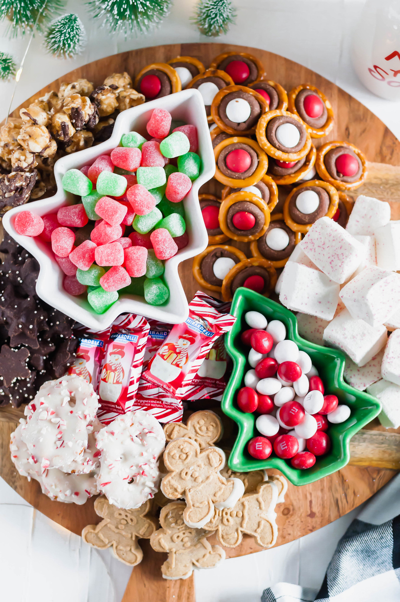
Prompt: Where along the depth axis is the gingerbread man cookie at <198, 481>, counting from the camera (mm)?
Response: Roughly 291 mm from the viewpoint.

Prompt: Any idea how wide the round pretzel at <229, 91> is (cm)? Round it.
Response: That'd be about 3 cm.

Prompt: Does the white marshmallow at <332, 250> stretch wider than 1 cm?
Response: Yes.

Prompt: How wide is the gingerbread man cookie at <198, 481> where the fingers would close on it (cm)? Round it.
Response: Just about 4 cm.

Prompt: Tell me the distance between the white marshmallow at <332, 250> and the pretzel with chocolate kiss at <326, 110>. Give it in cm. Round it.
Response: 9 cm or so.

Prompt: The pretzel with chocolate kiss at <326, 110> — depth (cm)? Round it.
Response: 33 cm, roughly.

